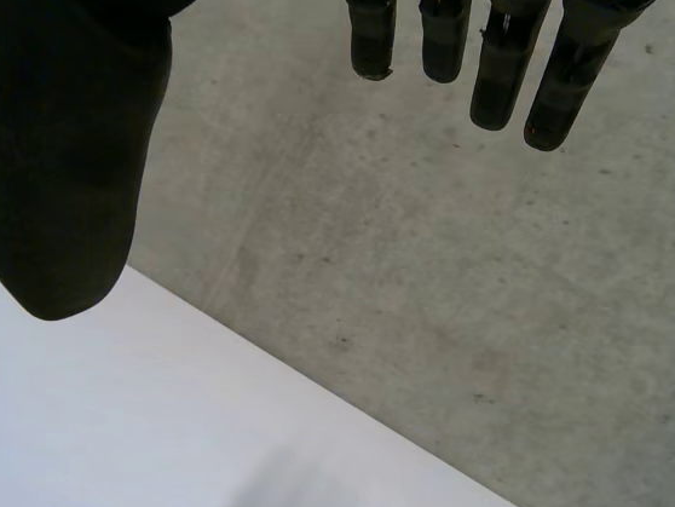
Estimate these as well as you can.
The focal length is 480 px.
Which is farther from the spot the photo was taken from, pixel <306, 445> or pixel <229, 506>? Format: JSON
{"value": "pixel <306, 445>"}
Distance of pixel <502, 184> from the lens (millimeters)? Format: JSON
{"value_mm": 615}
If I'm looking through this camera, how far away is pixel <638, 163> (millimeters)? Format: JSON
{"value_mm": 571}
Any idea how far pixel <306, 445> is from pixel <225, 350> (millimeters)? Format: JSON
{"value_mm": 180}
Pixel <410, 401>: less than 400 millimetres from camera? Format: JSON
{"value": false}
